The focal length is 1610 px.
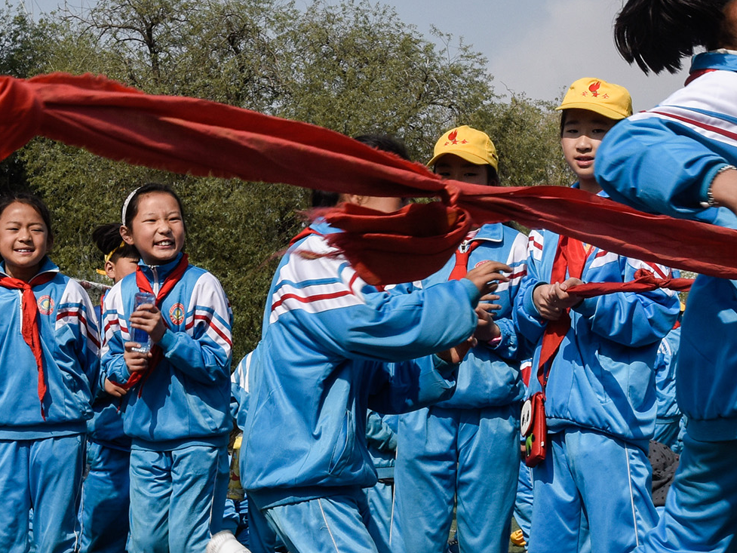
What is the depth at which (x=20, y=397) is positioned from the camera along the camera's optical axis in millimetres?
7232

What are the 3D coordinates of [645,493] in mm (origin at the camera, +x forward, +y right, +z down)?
(6267, 1030, 826)

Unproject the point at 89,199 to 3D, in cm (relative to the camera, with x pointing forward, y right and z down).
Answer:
(4076, -711, -199)

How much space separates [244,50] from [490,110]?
22.0 feet

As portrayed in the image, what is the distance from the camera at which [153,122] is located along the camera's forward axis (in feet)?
9.16

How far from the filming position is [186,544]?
23.7ft

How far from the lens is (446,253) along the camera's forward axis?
12.2 feet

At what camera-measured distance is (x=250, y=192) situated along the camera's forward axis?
1490 inches

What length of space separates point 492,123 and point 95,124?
41908 mm

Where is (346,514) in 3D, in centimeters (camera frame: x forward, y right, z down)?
(499, -7, 74)

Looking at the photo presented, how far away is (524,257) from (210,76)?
3579 centimetres

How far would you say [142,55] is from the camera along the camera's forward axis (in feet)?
146

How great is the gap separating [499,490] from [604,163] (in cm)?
266

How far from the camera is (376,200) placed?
16.0 feet

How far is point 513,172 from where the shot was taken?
44.4m

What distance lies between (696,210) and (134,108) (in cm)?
182

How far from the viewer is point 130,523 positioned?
24.3ft

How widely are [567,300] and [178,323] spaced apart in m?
1.85

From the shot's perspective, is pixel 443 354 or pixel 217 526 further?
pixel 217 526
